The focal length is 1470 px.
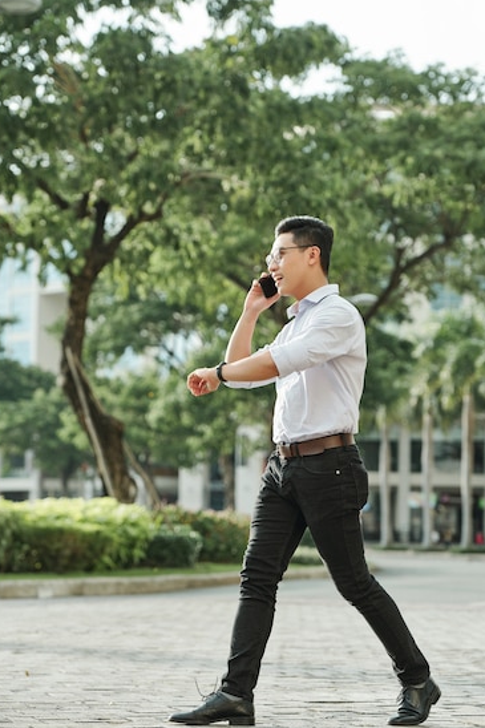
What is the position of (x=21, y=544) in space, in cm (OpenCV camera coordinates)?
(-291, 237, 1941)

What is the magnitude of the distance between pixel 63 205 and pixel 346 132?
16.7ft

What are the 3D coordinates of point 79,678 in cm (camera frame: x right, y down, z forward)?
(-84, 161, 755)

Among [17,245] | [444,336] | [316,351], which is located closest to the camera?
[316,351]

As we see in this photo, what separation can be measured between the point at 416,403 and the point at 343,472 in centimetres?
6223

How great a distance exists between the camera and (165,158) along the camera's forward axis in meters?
20.8

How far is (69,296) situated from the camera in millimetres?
22478

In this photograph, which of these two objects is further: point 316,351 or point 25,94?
point 25,94

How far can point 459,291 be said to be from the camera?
33.1 metres

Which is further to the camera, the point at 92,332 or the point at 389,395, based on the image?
the point at 92,332

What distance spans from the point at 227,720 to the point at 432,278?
27857 millimetres

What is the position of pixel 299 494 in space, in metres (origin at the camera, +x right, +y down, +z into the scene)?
(0.22, 0.50, 5.66)

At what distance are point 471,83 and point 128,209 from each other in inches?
335

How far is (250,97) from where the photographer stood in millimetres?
20678

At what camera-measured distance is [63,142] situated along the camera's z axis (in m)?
19.3

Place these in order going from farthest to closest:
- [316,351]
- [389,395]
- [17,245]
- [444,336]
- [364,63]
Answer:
[444,336] → [389,395] → [364,63] → [17,245] → [316,351]

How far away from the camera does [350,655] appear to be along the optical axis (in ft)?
30.8

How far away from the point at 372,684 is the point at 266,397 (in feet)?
107

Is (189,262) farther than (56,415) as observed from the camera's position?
No

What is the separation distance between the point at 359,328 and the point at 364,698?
2.00 meters

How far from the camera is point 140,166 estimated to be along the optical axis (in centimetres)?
2025

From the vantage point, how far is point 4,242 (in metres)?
21.7

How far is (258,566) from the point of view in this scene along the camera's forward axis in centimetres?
574
